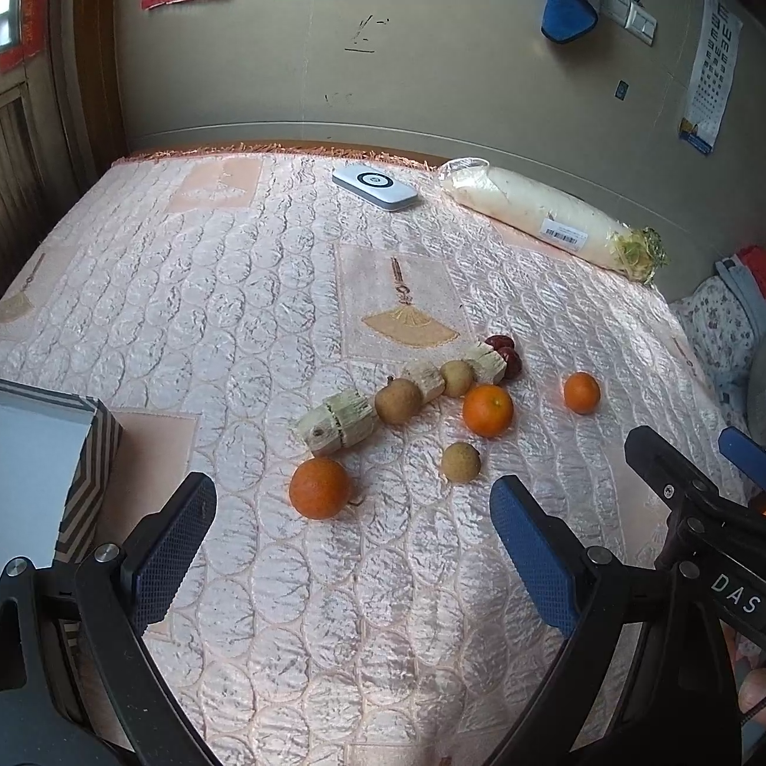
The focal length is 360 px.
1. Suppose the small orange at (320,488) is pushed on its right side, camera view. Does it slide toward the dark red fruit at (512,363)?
no
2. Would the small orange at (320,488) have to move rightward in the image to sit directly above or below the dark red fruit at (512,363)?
yes
